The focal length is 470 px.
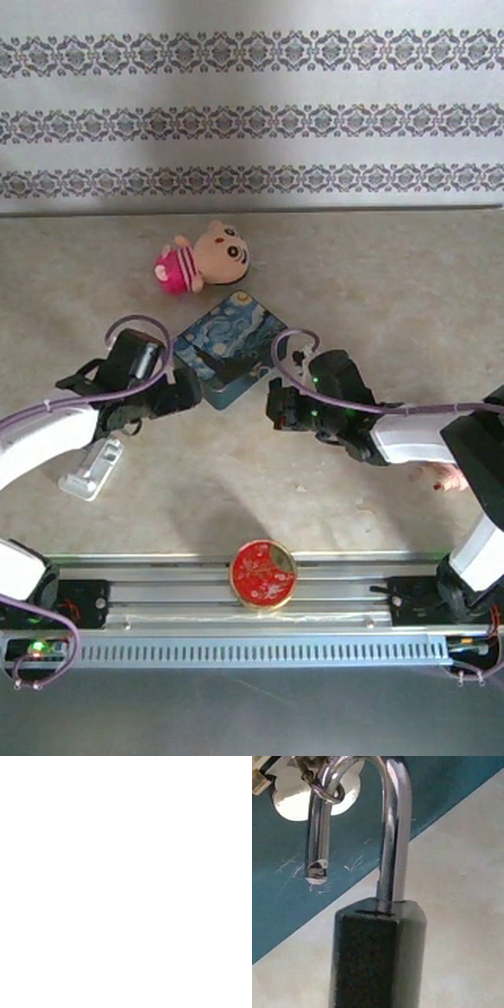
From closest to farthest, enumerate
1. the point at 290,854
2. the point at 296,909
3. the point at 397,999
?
the point at 397,999, the point at 290,854, the point at 296,909

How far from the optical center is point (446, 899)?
12.6 cm

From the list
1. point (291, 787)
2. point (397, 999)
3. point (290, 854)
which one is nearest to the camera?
point (397, 999)

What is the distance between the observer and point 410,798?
77 millimetres

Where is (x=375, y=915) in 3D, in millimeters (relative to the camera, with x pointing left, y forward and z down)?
(0, 63, 5)

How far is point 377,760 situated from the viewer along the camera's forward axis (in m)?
0.078

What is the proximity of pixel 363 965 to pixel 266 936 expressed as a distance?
0.093 metres

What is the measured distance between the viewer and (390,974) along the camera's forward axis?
2.40 inches

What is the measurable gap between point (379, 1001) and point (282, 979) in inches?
3.86

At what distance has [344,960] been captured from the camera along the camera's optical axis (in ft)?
0.206

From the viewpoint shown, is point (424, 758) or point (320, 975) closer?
point (424, 758)

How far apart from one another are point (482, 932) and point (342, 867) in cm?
4.3

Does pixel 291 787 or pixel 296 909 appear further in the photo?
pixel 296 909

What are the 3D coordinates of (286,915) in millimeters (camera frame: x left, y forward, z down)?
(28, 142, 10)

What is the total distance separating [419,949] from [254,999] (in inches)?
4.06

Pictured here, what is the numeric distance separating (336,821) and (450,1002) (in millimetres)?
54

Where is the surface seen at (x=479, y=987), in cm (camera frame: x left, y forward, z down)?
(-2.5, 11.5, 2.6)

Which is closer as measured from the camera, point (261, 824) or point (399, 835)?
point (399, 835)

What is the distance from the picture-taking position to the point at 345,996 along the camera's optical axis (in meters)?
0.062

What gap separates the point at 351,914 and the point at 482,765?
7.3cm

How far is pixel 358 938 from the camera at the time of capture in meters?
0.062

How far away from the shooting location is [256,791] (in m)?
0.092

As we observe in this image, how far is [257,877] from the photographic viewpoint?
0.122m
